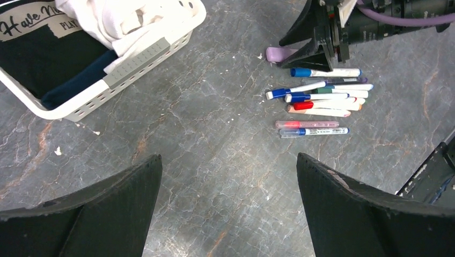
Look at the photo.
### fingers to the basket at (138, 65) how far
Measure in mm.
~157 millimetres

